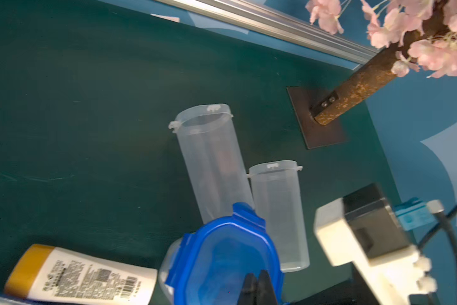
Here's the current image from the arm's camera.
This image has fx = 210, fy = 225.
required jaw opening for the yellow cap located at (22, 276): 2.0 centimeters.
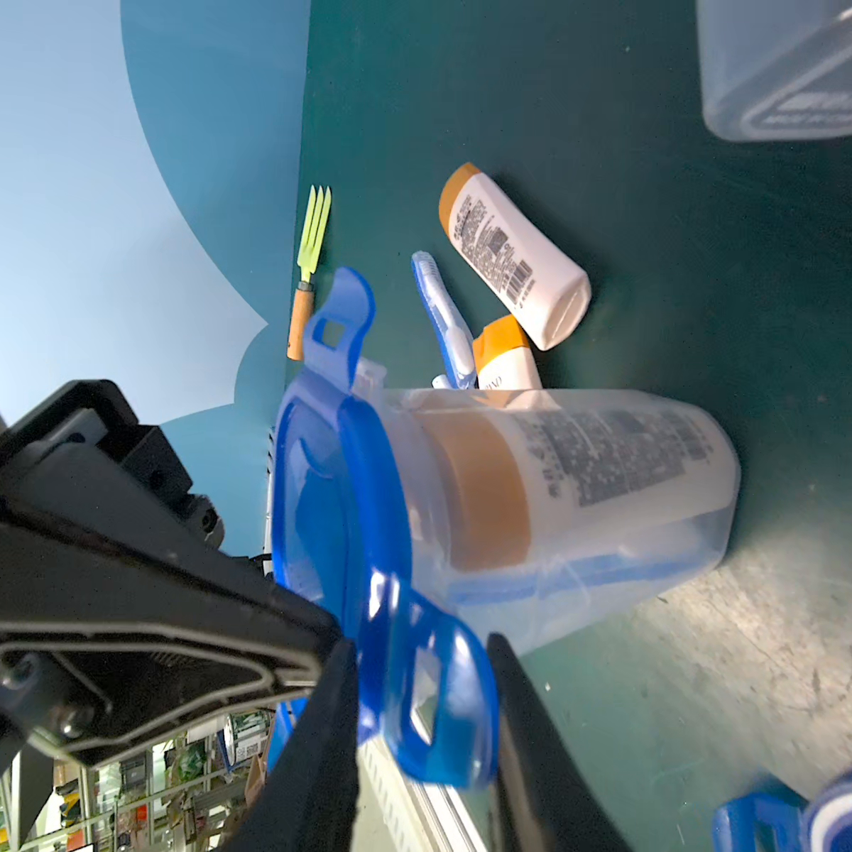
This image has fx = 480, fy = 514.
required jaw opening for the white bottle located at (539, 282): 3.6 centimeters.
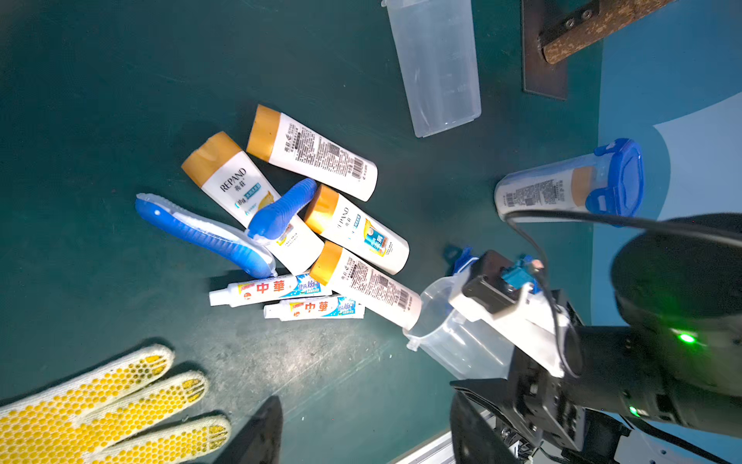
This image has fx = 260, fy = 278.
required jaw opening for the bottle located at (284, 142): 3.6 centimeters.
